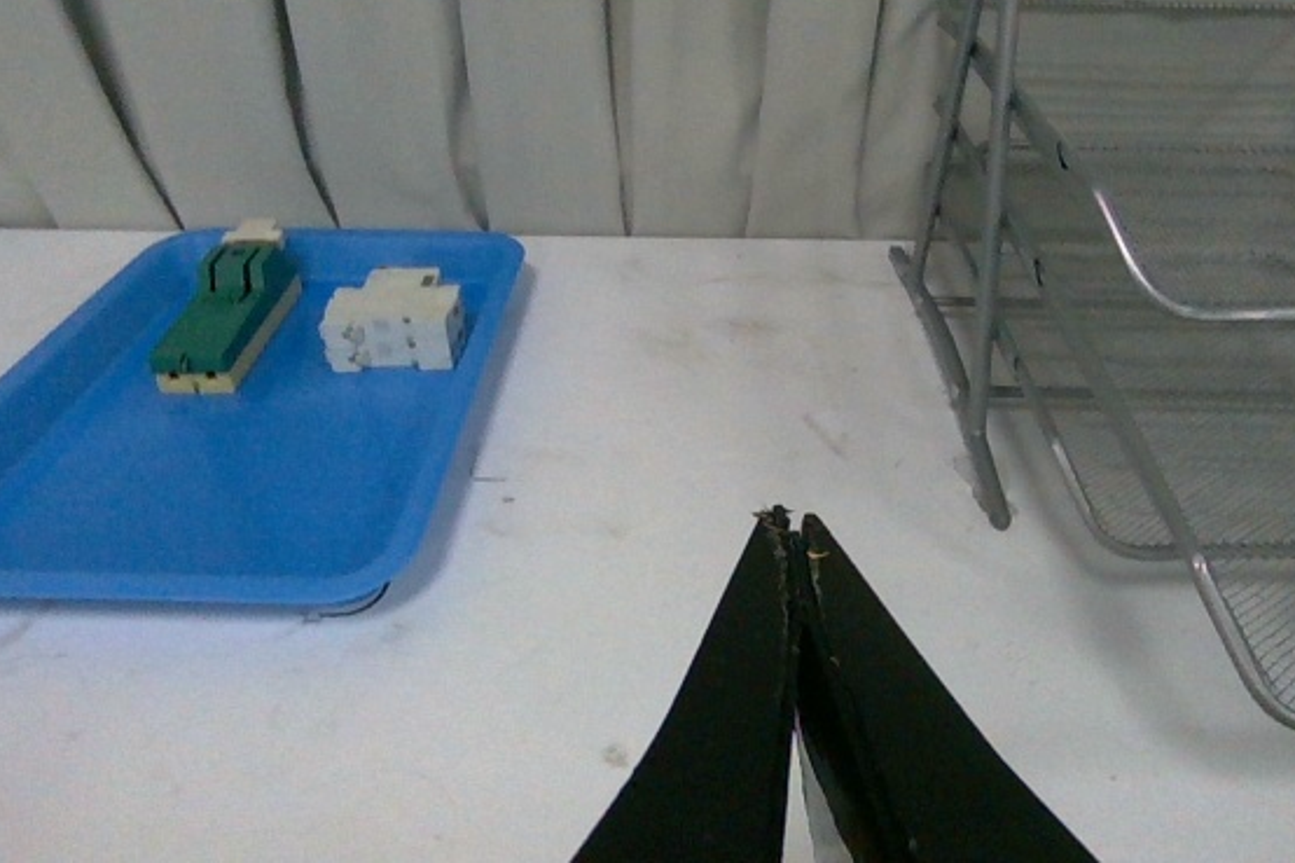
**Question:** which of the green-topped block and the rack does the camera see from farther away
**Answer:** My answer is the green-topped block.

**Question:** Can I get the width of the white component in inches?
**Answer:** Something like 3.3 inches.

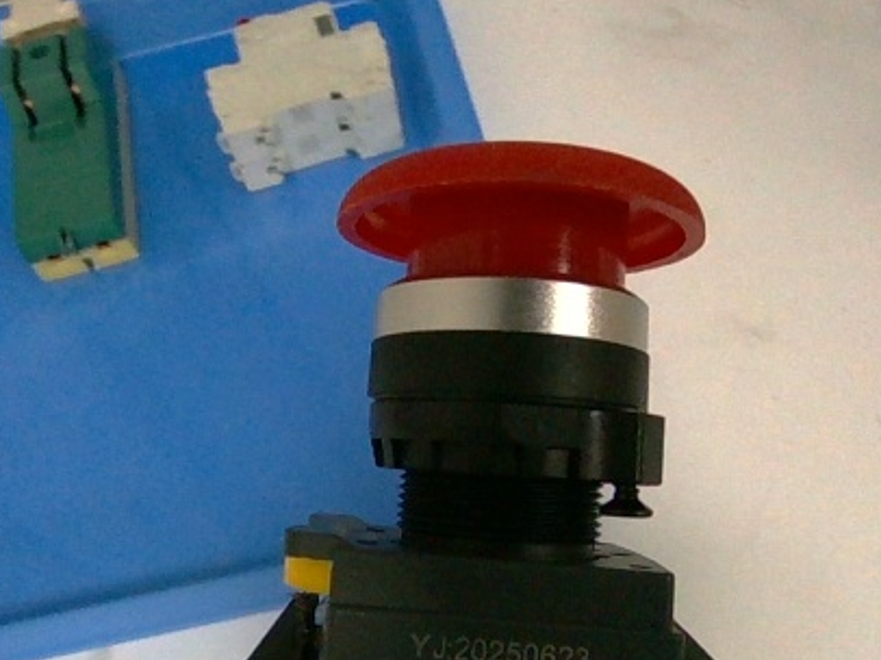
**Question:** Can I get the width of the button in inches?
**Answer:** Something like 0.5 inches.

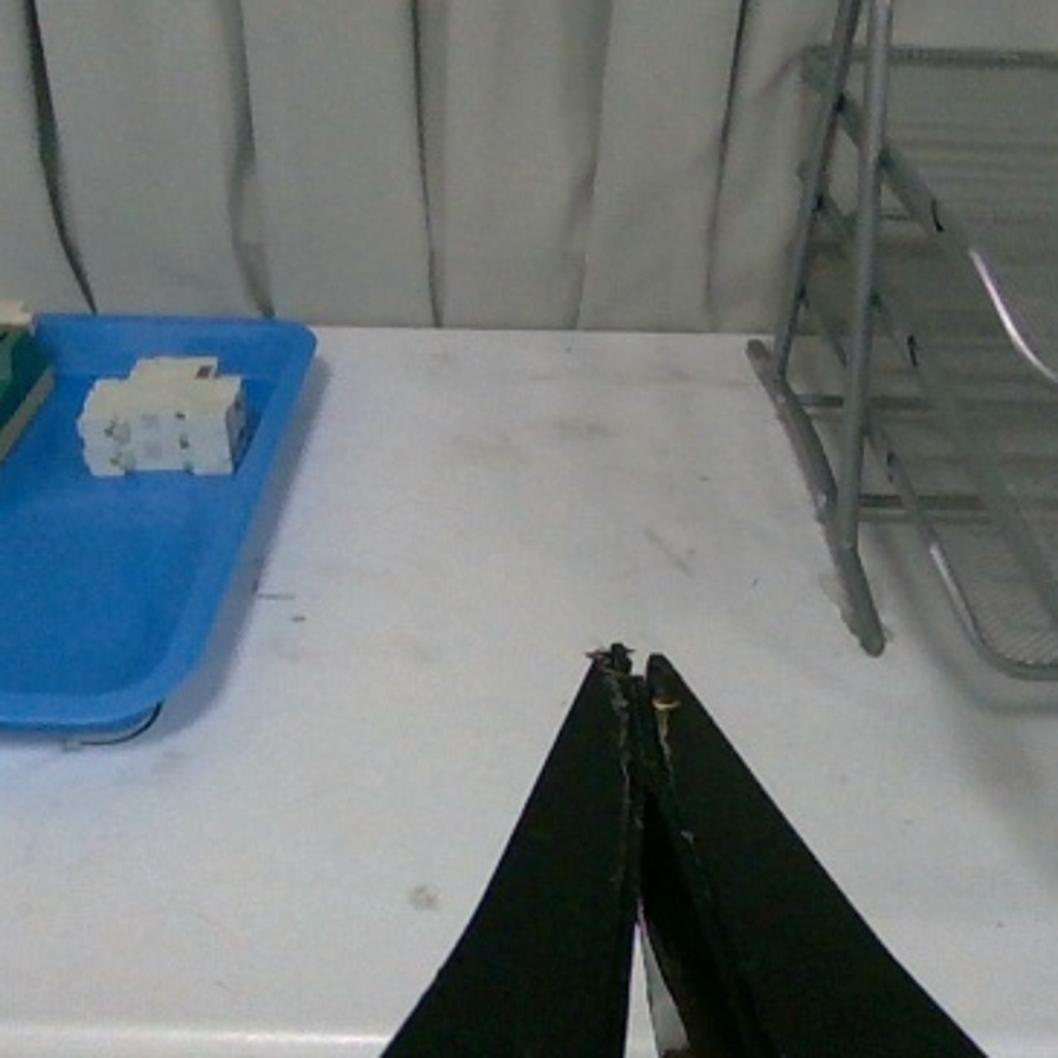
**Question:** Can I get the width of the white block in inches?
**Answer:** Something like 3.3 inches.

